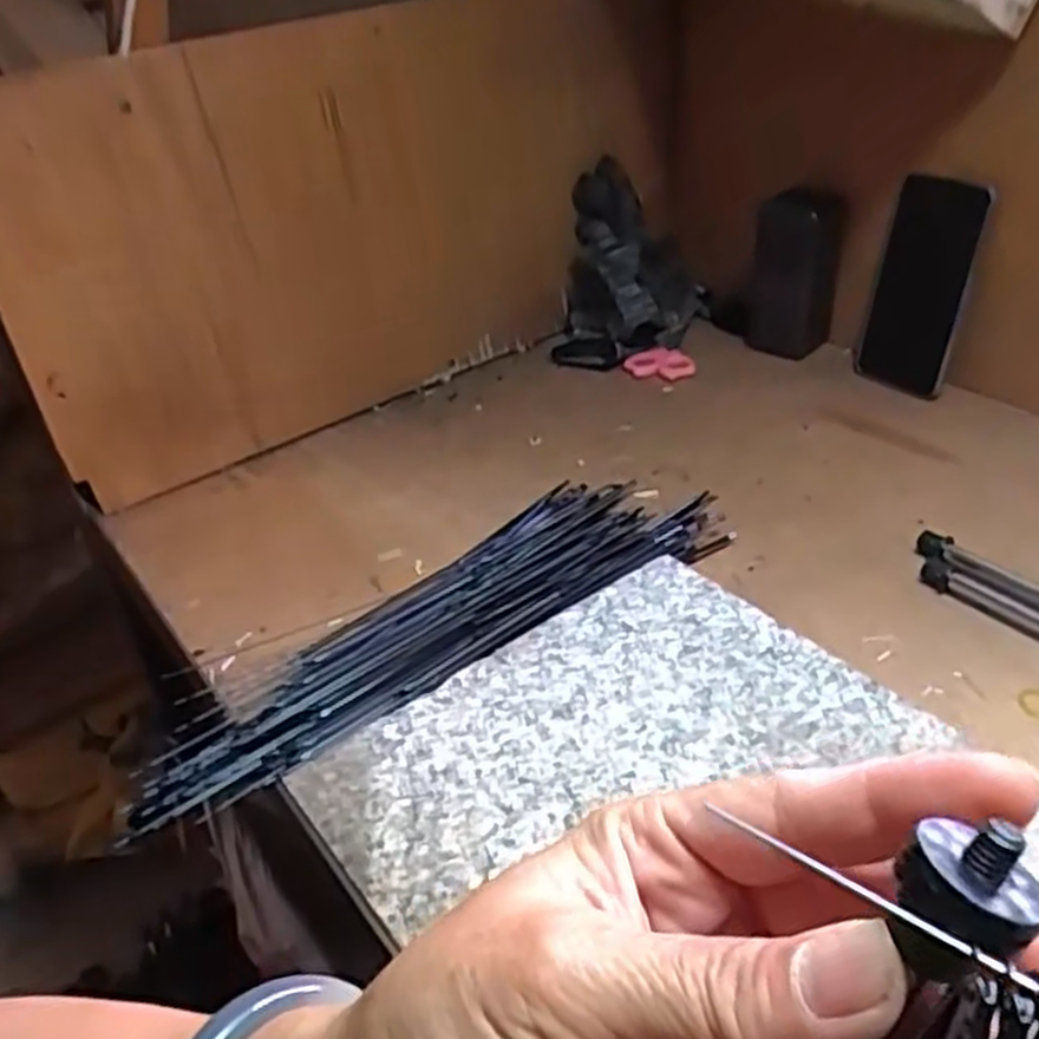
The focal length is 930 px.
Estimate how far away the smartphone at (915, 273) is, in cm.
70.6
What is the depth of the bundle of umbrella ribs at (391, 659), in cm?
53.0
